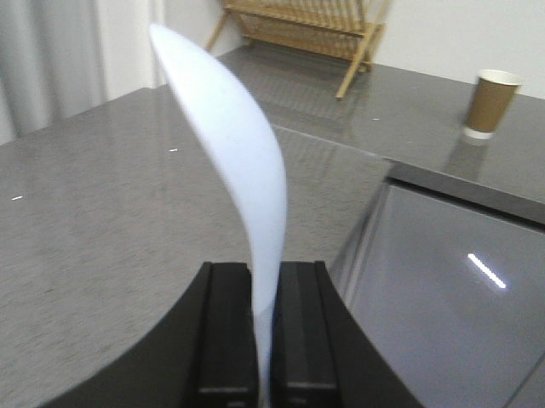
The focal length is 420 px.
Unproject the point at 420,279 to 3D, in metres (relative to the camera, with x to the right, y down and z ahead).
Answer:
(0.351, 0.206, 0.939)

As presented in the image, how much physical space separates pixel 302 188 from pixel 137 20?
0.569 metres

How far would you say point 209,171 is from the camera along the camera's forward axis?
764 mm

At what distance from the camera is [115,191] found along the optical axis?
0.688m

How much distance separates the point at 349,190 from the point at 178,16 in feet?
2.204

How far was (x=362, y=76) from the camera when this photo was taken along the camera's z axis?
1233 millimetres

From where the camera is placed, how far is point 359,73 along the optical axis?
125.3cm

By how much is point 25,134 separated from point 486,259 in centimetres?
93.8

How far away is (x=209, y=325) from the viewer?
0.303ft

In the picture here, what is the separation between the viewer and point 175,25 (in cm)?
106.0

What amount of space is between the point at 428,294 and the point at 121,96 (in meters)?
0.847

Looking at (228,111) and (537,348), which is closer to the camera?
(228,111)

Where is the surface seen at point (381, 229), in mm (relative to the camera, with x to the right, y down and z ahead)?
(262, 96, 931)

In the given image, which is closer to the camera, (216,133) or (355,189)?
(216,133)

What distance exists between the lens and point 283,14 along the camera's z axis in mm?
1195

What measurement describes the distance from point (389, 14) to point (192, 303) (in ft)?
4.497

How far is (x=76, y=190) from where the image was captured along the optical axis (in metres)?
0.679

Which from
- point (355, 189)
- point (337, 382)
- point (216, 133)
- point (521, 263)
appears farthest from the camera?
point (521, 263)

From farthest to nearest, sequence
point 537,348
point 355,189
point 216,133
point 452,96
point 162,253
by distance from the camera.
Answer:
point 452,96
point 537,348
point 355,189
point 162,253
point 216,133

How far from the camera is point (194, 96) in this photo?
0.095 m

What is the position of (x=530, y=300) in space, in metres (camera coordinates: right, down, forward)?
(0.535, 0.227, 0.845)

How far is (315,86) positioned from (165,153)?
1.672 feet

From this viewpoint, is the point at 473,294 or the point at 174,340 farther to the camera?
the point at 473,294
